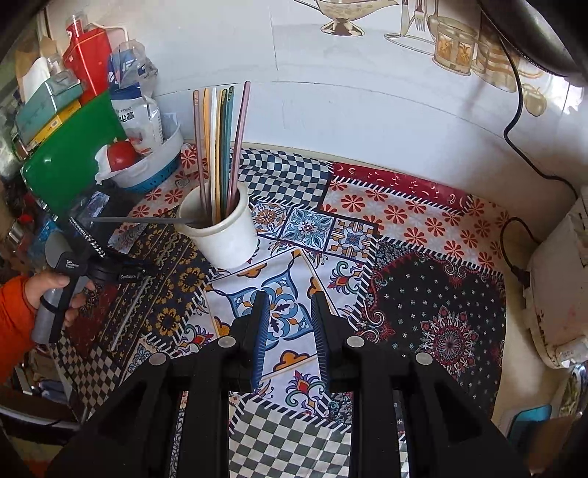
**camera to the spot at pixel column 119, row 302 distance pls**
Maybe 0.289 m.

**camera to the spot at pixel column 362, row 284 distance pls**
Maybe 0.278 m.

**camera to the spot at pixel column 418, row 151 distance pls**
Maybe 0.284 m.

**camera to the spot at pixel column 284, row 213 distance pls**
Maybe 0.353 m.

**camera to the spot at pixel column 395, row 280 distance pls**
Maybe 0.275 m.

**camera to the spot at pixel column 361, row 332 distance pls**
Maybe 0.245 m.

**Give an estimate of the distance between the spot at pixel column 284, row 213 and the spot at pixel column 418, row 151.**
They're about 0.234 m apart.

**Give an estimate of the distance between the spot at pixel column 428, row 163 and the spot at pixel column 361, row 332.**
Somewhere around 0.270 m.

